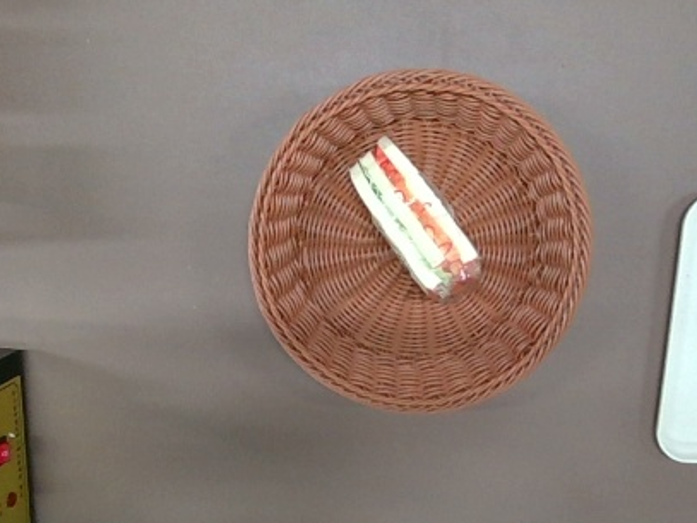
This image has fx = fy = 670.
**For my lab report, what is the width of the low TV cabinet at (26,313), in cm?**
Not found

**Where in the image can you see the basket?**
(509,316)

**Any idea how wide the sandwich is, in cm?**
5.0

